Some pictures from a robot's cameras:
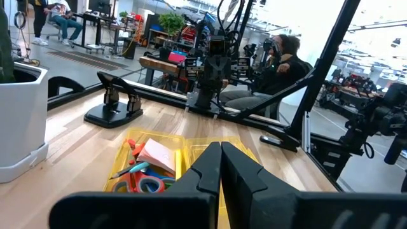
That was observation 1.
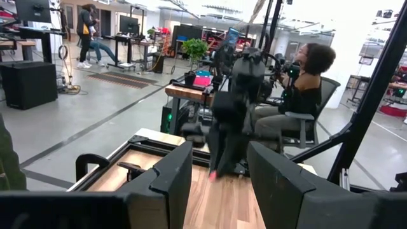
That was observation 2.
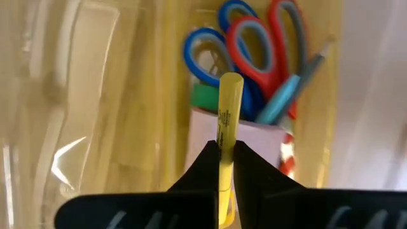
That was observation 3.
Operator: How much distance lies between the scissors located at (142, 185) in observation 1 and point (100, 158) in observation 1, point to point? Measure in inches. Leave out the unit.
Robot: 4.7
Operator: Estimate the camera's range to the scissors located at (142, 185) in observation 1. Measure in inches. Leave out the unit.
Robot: 12.3
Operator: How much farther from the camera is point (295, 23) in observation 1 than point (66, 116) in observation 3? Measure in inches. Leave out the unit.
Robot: 175.9
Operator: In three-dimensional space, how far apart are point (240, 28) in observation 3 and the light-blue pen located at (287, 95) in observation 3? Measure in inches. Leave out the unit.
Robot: 2.5
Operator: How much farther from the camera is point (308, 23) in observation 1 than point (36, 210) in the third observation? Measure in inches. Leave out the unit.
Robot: 174.0
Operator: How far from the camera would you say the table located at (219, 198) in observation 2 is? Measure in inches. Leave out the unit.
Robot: 23.7
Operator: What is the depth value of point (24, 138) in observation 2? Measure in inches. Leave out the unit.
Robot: 85.4
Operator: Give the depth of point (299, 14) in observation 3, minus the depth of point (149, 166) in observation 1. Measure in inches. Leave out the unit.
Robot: -7.4
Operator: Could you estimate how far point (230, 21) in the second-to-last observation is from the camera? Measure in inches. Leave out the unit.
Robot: 183.6
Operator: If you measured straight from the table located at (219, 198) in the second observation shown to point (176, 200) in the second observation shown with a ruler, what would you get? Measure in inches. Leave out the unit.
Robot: 22.5
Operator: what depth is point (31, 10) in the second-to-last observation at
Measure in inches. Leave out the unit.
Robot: 126.4
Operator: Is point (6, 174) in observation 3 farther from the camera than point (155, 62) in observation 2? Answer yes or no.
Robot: no
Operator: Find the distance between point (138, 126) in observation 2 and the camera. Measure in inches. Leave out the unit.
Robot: 113.1
